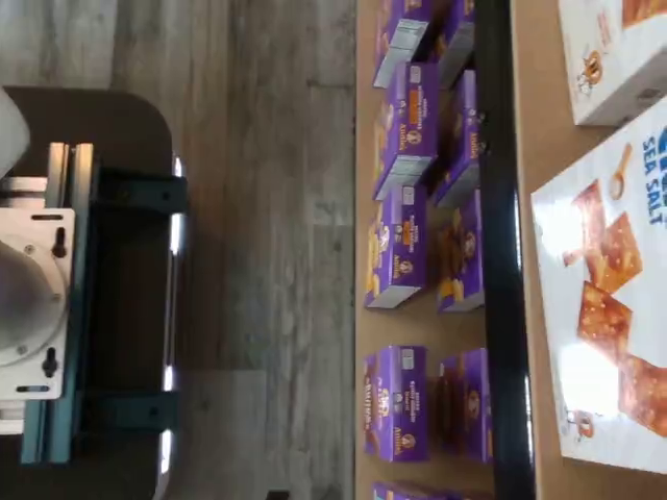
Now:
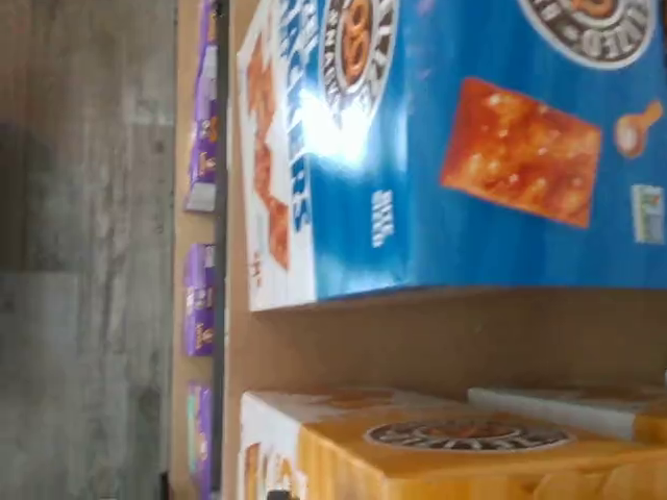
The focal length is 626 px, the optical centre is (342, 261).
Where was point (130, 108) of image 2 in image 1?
[311, 211]
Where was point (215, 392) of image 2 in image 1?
out of view
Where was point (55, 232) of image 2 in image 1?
[246, 331]
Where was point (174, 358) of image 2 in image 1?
[358, 459]
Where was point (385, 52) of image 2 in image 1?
out of view
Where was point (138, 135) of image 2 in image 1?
[318, 236]
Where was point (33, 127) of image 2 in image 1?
[227, 234]
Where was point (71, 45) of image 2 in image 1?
[259, 158]
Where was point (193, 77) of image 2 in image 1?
[371, 181]
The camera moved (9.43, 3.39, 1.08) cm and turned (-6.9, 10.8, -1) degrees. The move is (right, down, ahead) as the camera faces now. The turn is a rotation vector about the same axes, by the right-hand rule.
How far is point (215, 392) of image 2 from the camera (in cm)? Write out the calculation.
In image 1: out of view, so can't triangulate
Depth by eye ≈ 37.1 cm
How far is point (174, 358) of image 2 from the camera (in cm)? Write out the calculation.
In image 1: (358, 459)
Lens distortion: small
With the camera's turn undone = (358, 459) rotated by (6.9, -10.8, 1) degrees = (237, 380)
Parallax in x = 237 − 174 = 63 px
Pixels from centre = 237 − 342 = -105 px
Depth = (focal length × move right − pixels from centre × move ahead) ÷ parallax = (626 × 9.43 − (-105) × 1.08) ÷ 63 = (5903.18 − (-113.4)) ÷ 63 = 6016.58 ÷ 63 = 95.5 cm
